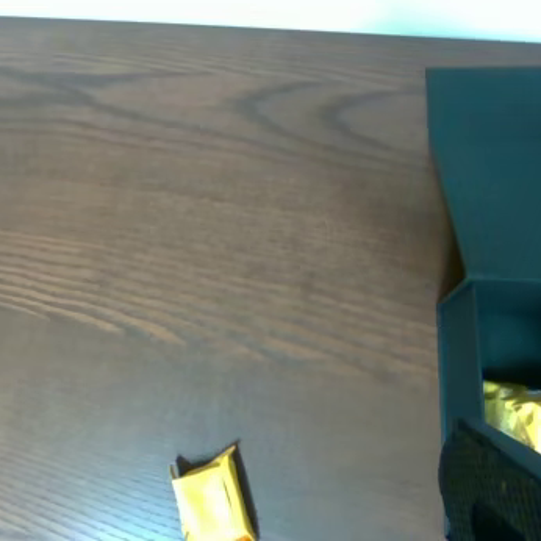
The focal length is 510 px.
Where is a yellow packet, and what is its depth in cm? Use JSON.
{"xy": [208, 493], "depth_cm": 38.9}
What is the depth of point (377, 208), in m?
0.466
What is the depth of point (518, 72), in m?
0.487
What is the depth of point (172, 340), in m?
0.459
